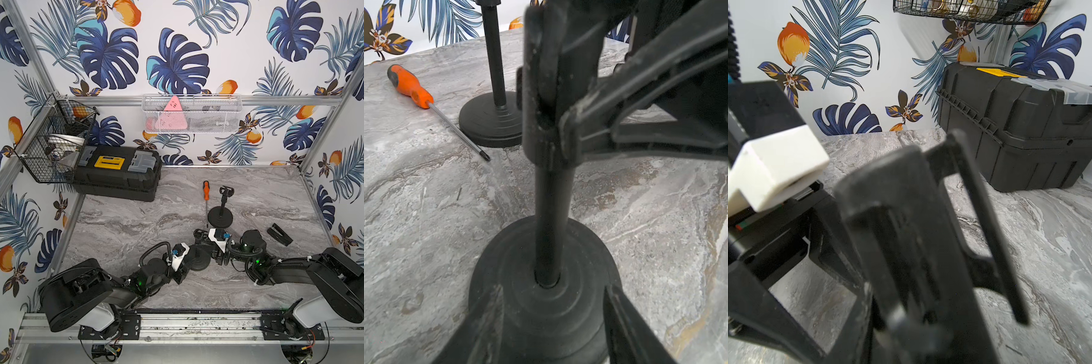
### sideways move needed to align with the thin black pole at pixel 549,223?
The TCP must translate sideways to align with the thin black pole at pixel 549,223, by 0.003 metres to the left.

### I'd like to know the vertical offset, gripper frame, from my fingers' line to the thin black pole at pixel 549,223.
In the gripper's frame, the thin black pole at pixel 549,223 sits relative to its pointing line, up or down, at 0.018 metres up.

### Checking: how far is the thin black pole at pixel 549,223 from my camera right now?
The distance from the camera to the thin black pole at pixel 549,223 is 0.107 metres.

